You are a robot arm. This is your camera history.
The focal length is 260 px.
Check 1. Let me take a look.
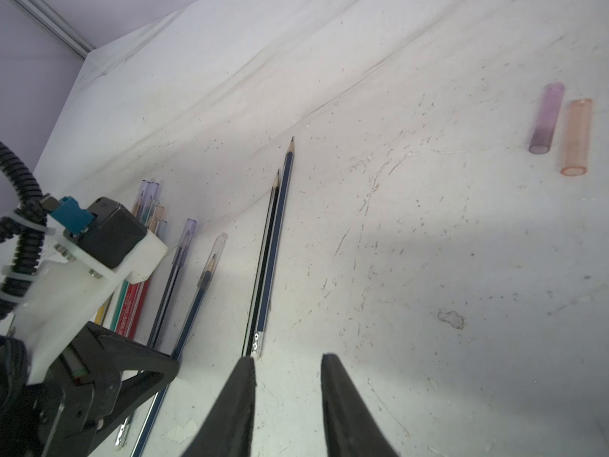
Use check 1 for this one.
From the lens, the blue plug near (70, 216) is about 5.2 inches away.
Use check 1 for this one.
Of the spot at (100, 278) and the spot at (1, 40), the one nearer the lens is the spot at (100, 278).
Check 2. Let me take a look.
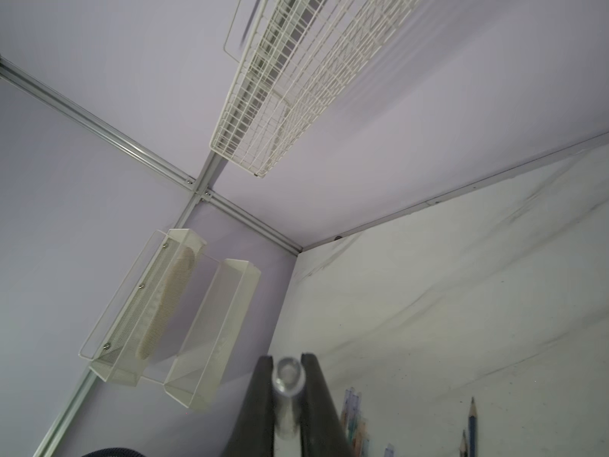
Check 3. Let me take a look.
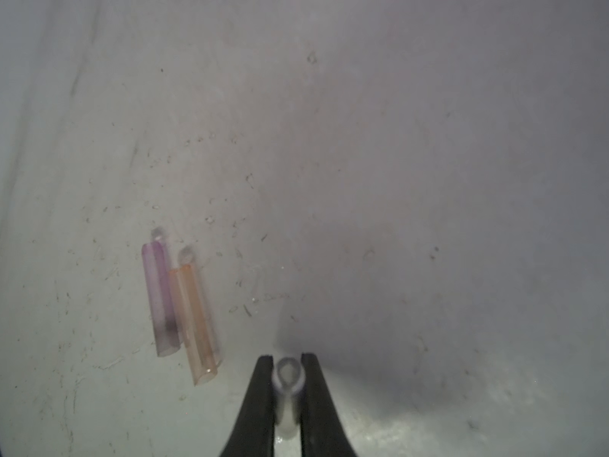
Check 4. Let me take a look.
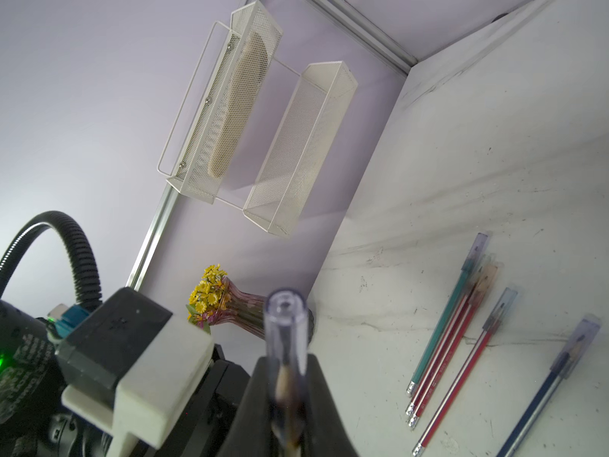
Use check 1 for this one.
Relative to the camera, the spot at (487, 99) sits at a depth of 7.9 inches.
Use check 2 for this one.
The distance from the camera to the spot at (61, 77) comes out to 23.0 inches.
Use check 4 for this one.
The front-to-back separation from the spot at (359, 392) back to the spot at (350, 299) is 4.1 inches.
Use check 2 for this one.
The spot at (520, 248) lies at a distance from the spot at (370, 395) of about 11.6 inches.
